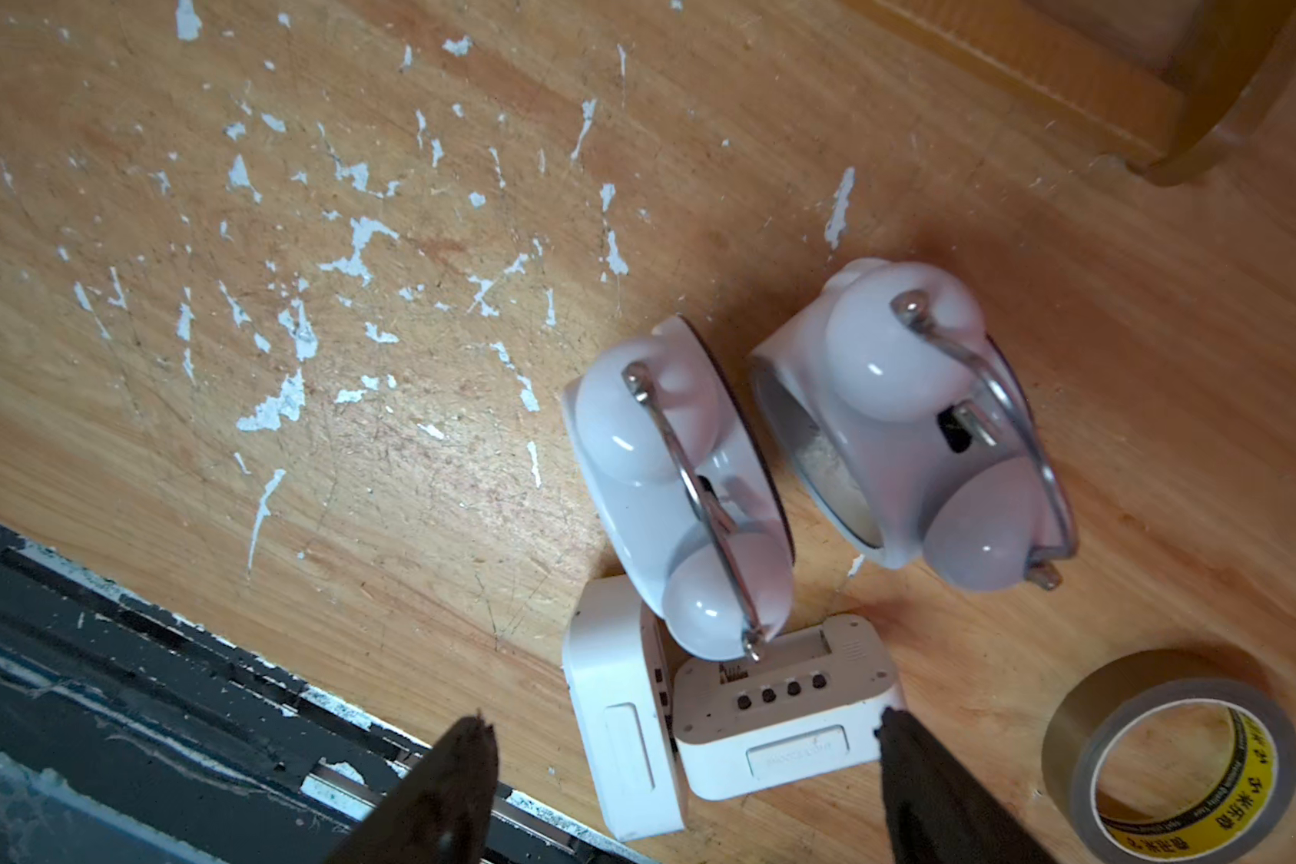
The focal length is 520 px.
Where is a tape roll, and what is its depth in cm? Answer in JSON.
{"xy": [1188, 842], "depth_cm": 24.4}
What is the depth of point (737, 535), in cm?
13.3
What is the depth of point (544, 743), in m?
0.26
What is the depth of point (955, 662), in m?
0.24
